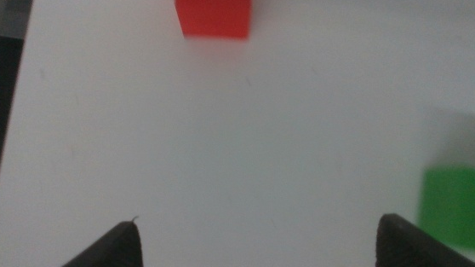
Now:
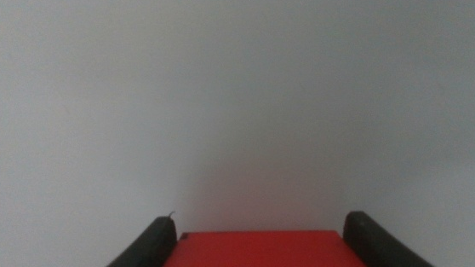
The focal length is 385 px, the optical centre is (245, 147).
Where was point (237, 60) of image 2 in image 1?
out of view
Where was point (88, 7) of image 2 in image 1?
out of view
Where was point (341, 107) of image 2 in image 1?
out of view
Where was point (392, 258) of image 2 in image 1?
on the gripper
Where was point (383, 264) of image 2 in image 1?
on the gripper
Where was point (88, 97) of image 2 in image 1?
out of view
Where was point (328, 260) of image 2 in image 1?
out of view
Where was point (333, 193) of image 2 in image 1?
out of view
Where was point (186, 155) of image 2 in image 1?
out of view
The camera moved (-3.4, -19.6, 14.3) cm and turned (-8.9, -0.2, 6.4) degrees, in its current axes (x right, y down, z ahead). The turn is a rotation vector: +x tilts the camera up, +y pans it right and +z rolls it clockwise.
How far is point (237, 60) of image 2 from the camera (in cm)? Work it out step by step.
Same point in image 1: out of view, so can't triangulate
Depth ≈ 14.5 cm
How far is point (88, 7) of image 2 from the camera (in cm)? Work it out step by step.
Same point in image 1: out of view, so can't triangulate
Depth ≈ 14.2 cm
